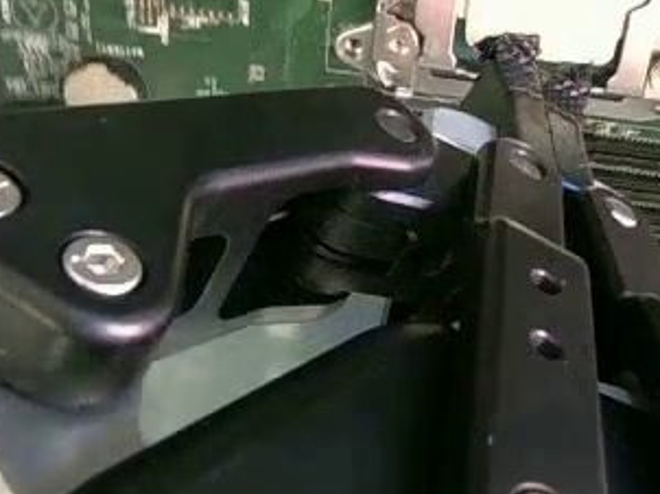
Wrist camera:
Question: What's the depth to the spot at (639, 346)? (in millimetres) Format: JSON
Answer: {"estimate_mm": 94}

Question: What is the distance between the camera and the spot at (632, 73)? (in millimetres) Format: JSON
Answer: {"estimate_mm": 210}

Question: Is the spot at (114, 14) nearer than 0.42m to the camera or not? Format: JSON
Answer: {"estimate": true}

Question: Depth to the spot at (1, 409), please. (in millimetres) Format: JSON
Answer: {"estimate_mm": 74}

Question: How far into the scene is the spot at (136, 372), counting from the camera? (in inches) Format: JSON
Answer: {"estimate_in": 3.1}

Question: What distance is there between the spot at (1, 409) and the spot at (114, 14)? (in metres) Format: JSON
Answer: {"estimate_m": 0.178}

